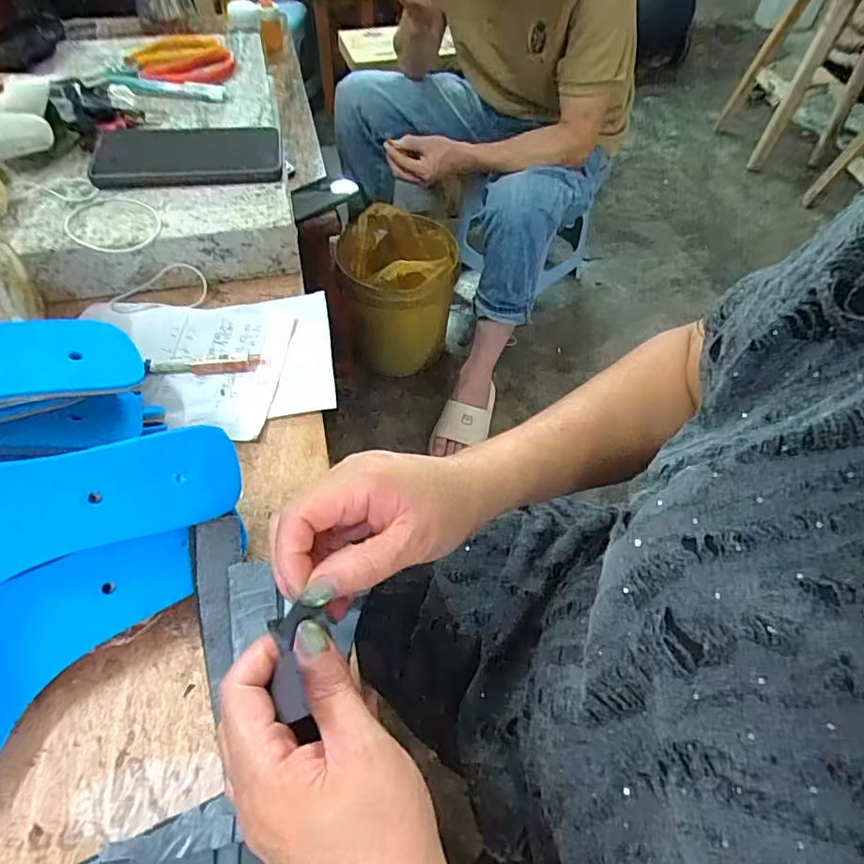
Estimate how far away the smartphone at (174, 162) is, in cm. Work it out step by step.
Opposite edges: (91, 160), (282, 152)
Actual span parallel to the image plane ≈ 17.6 cm
Span in pixels = √((282 − 91)² + (160 − 152)²) = 191 px
Focal length ≈ 550 px
Depth = focal length × actual span / span in pixels = 550 × 17.6 / 191 = 50.7 cm
